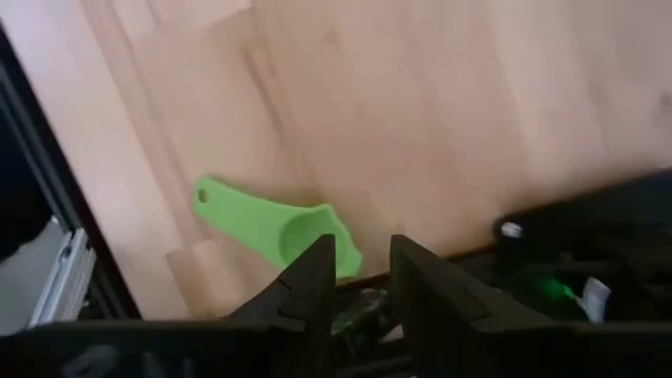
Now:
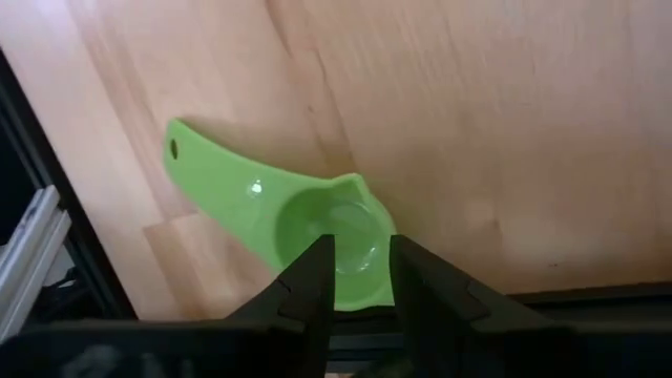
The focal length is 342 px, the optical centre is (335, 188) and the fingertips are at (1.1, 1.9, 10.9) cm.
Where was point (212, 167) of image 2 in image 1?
[232, 205]
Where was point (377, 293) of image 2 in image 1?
[341, 270]
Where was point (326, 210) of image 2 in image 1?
[310, 228]
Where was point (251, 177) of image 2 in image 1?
[262, 210]
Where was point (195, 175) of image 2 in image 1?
[218, 212]
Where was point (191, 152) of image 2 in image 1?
[217, 197]
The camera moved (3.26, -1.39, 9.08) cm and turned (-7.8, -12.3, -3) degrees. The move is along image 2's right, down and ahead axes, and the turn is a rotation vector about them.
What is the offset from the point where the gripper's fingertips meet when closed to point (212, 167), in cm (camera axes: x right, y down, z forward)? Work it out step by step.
In image 1: (232, 205)
Lens distortion: small
Corrected for the turn = (232, 205) rotated by (7.8, 12.3, 3) degrees = (309, 155)
Shift in x = 309 − 212 = 97 px
Pixels from centre = 309 − 335 = -26 px
Depth = (focal length × move right − pixels from centre × move ahead) ÷ shift = (342 × 3.26 − (-26) × 9.08) ÷ 97 = (1114.92 − (-236.08)) ÷ 97 = 1351 ÷ 97 = 13.9 cm
Right of the camera = (x − centre x) × depth ÷ focal length = (212 − 335) × 13.9 ÷ 342 = -5.0 cm
Down from the camera = (y − centre y) × depth ÷ focal length = (167 − 188) × 13.9 ÷ 342 = -0.9 cm
From the fingertips = (right, down, depth) − fingertips = (-5.0, -0.9, 13.9) − (1.1, 1.9, 10.9) = (-6.1, -2.8, 3.0) cm
Between the fingers? no
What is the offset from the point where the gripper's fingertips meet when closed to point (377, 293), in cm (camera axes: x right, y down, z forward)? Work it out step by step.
In image 1: (341, 270)
Lens distortion: small
Corrected for the turn = (341, 270) rotated by (7.8, 12.3, 3) degrees = (412, 225)
Shift in y = 225 − 293 = -68 px
Pixels from centre = 225 − 188 = 37 px
Depth = (focal length × move down − pixels from centre × move ahead) ÷ shift = (342 × (-1.39) − 37 × 9.08) ÷ (-68) = (-475.38 − 335.96) ÷ (-68) = -811.34 ÷ (-68) = 11.9 cm
Right of the camera = (x − centre x) × depth ÷ focal length = (377 − 335) × 11.9 ÷ 342 = 1.5 cm
Down from the camera = (y − centre y) × depth ÷ focal length = (293 − 188) × 11.9 ÷ 342 = 3.7 cm
From the fingertips = (right, down, depth) − fingertips = (1.5, 3.7, 11.9) − (1.1, 1.9, 10.9) = (0.4, 1.8, 1.0) cm
Between the fingers? no
